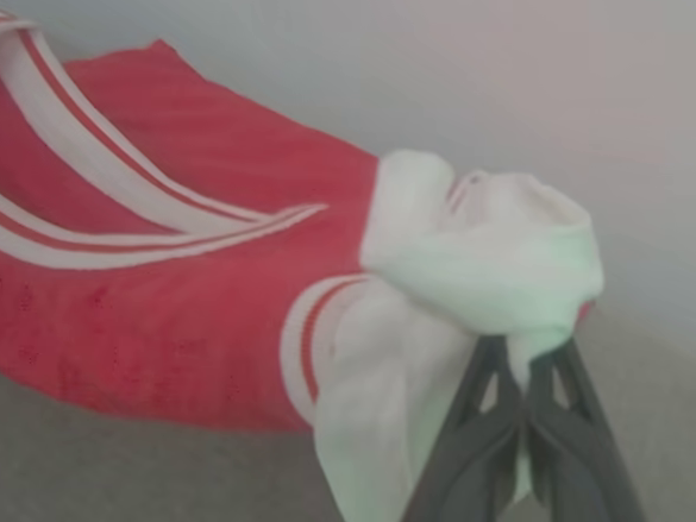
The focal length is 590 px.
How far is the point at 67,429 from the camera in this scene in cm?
25.2

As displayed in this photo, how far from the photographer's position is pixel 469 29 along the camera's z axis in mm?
384

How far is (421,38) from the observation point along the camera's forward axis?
1.341 feet

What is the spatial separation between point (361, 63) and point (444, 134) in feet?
0.267

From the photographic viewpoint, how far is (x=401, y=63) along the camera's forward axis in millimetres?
430

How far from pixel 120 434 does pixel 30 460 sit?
0.094 ft

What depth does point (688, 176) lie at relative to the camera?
14.32 inches

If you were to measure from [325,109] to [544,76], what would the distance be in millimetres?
188

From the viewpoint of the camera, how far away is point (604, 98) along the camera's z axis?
0.362 metres

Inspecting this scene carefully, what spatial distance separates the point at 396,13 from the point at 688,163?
22.9 cm

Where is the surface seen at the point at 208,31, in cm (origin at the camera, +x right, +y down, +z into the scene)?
(-10.7, -18.4, 50.3)

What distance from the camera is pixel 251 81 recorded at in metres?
0.513

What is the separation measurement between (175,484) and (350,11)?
0.324m

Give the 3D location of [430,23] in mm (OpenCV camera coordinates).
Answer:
(55, -164, 397)

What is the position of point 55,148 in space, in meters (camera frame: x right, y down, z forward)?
(-0.108, -0.044, 0.256)

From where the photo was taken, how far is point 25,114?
0.852 feet

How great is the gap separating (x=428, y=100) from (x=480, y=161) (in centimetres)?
6.1

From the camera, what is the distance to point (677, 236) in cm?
39.7
